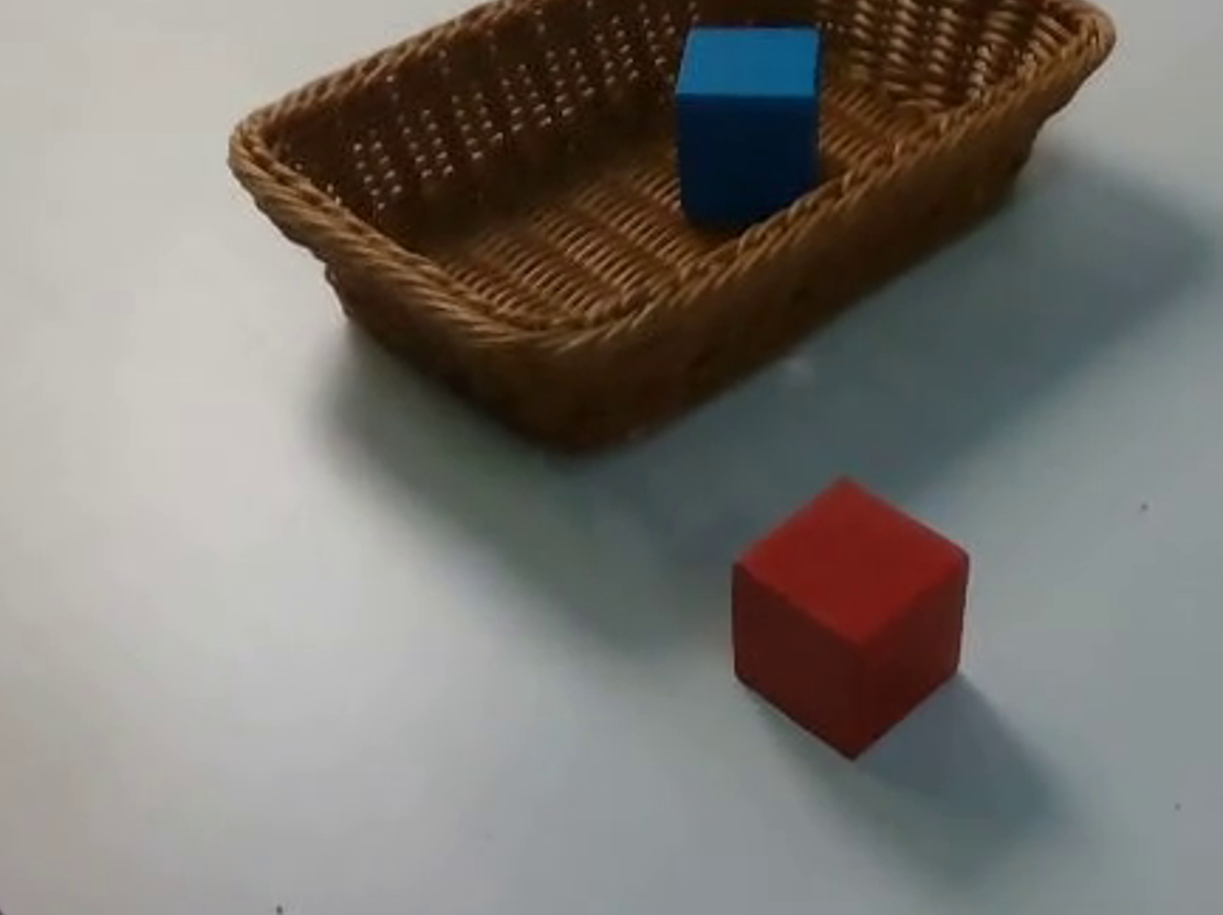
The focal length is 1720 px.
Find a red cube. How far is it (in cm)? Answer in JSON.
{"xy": [854, 611], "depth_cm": 48.3}
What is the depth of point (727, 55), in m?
0.658
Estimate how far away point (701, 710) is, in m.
0.526
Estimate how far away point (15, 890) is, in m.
0.488
